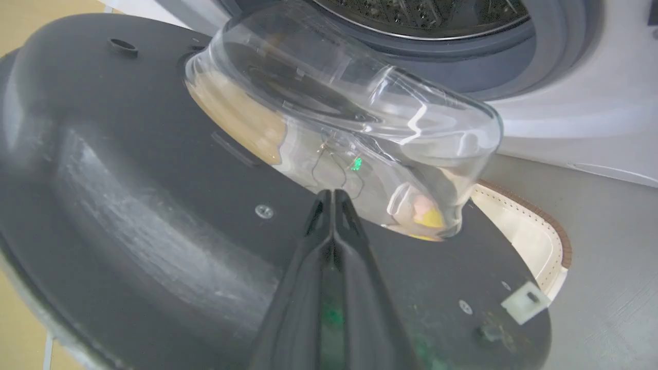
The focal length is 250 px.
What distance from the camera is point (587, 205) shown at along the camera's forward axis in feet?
1.43

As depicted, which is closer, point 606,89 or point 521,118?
point 606,89

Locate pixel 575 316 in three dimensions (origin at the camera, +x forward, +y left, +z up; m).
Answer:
(0.431, -0.448, -0.242)

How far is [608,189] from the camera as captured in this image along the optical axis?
41.9 centimetres

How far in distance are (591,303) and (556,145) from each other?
325 mm

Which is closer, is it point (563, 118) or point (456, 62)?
point (563, 118)

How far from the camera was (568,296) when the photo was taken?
1.450 ft

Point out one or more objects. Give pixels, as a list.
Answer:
- bulging clear glass bowl (360, 128)

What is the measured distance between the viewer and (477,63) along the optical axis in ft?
0.92

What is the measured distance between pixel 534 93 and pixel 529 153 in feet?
0.79

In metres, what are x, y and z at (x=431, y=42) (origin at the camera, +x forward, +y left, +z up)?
(0.353, -0.147, 0.198)

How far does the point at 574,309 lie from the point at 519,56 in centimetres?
48.6

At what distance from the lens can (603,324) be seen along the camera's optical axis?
0.40 m

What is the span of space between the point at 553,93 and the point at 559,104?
0.086ft

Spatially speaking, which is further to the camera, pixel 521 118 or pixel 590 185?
pixel 590 185

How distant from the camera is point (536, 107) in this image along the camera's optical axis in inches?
10.45

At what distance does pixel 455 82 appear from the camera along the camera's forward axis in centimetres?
30.4

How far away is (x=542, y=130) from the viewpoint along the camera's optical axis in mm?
295
